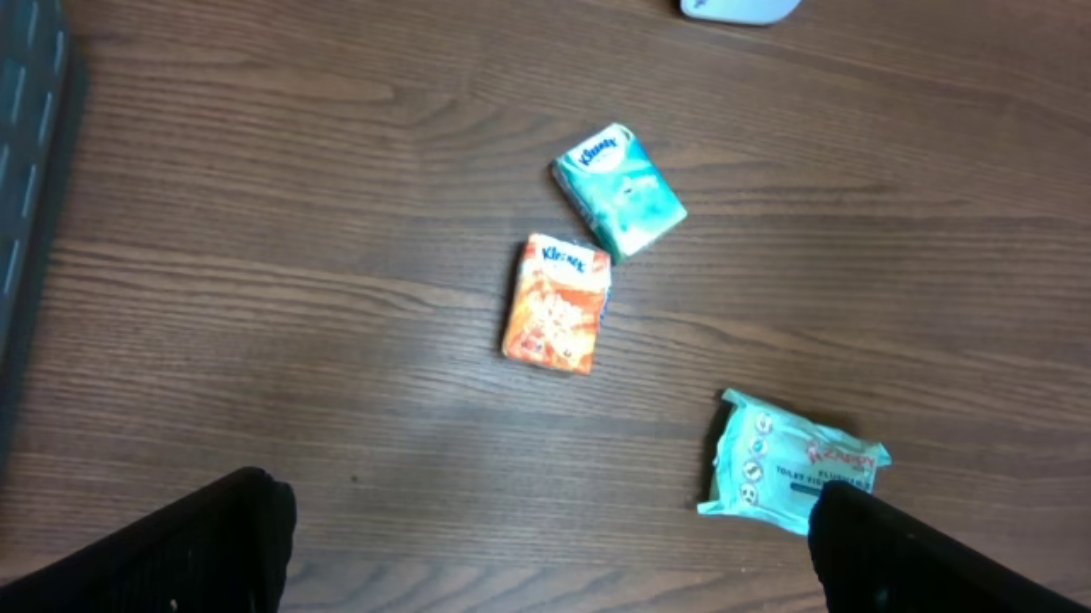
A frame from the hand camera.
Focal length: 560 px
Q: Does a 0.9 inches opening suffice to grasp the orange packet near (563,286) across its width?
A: No.
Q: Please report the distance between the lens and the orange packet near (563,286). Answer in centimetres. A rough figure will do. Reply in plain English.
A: The camera is separated from the orange packet near (563,286) by 32 centimetres.
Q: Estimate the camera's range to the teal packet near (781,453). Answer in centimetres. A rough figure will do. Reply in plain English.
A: The estimated depth of the teal packet near (781,453) from the camera is 34 centimetres.
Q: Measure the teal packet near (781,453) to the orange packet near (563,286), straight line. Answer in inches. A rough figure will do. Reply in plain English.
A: The estimated distance from the orange packet near (563,286) to the teal packet near (781,453) is 7 inches.
